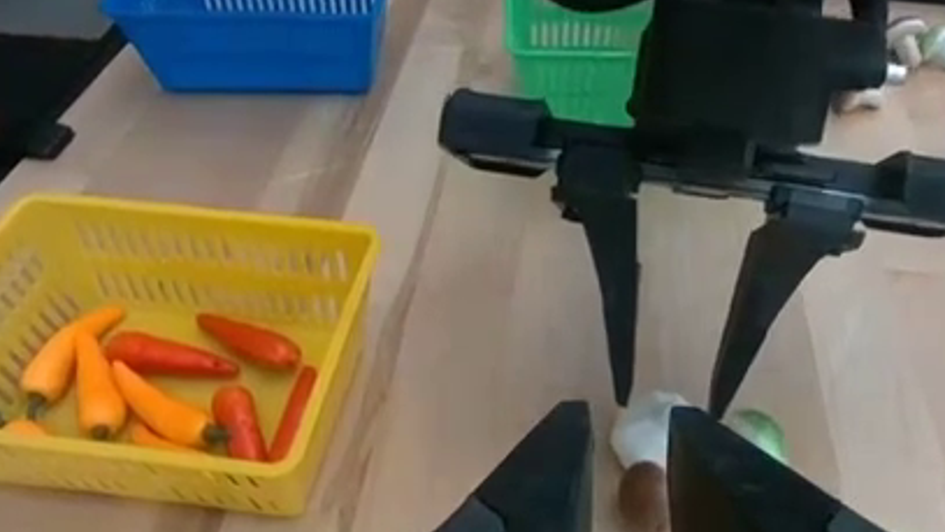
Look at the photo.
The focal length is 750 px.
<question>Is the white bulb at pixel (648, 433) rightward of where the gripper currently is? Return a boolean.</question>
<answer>True</answer>
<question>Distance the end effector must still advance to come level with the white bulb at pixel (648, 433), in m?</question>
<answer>0.152 meters</answer>
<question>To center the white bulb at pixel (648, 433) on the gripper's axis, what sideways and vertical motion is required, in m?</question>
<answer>0.021 meters to the right, then 0.089 meters down</answer>
